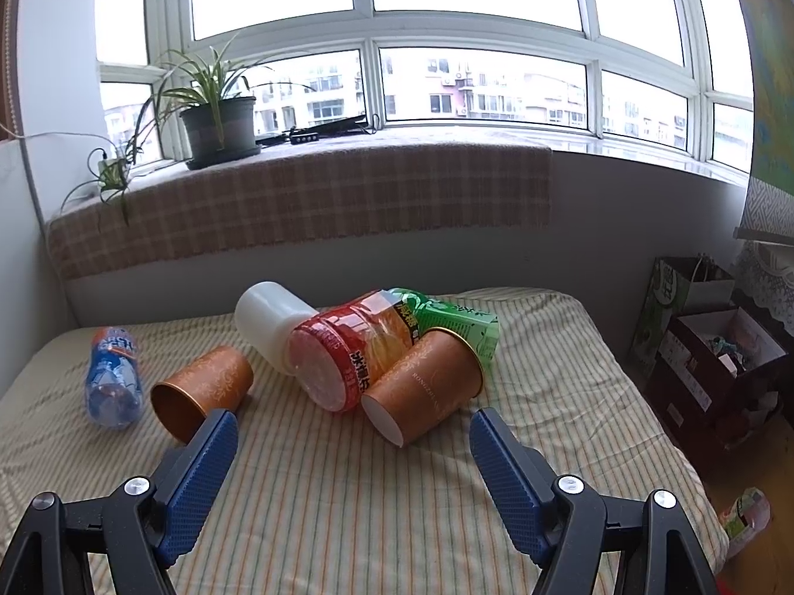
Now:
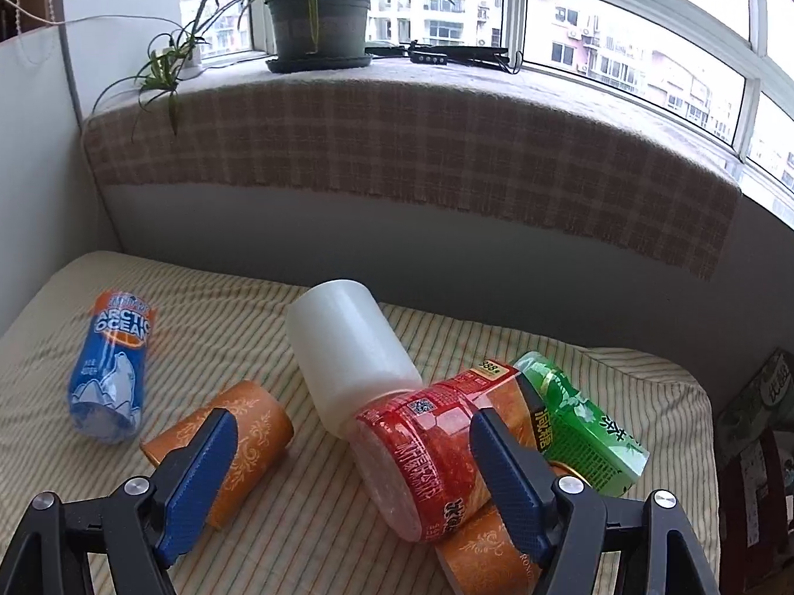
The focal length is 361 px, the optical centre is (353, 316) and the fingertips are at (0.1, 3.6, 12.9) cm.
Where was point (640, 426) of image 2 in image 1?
[507, 323]
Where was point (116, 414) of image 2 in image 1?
[126, 392]
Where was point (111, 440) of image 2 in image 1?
[121, 425]
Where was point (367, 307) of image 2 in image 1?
[284, 291]
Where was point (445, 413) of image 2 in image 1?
[346, 316]
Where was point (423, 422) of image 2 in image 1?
[332, 321]
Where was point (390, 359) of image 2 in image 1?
[305, 310]
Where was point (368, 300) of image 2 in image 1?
[283, 289]
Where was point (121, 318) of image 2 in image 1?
[118, 341]
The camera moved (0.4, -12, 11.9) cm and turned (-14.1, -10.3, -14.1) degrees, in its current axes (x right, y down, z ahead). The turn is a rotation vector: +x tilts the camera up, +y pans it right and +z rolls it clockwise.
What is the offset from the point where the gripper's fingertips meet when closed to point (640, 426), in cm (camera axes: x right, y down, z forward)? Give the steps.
In image 1: (507, 323)
Lens distortion: too large to triangulate
Depth ≈ 21.8 cm
Right of the camera ≈ 23.8 cm
Down from the camera ≈ 9.1 cm
From the fingertips = (right, down, depth) - fingertips = (23.8, 9.1, 21.8) - (0.1, 3.6, 12.9) = (23.7, 5.5, 8.9) cm
Would the fingertips close on that exact spot? no
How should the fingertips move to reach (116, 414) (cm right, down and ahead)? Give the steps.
In image 1: (126, 392)
Lens distortion: too large to triangulate
Depth ≈ 20.7 cm
Right of the camera ≈ -16.7 cm
Down from the camera ≈ 6.8 cm
From the fingertips = (right, down, depth) - fingertips = (-16.7, 6.8, 20.7) - (0.1, 3.6, 12.9) = (-16.8, 3.2, 7.8) cm
Would the fingertips close on that exact spot? no
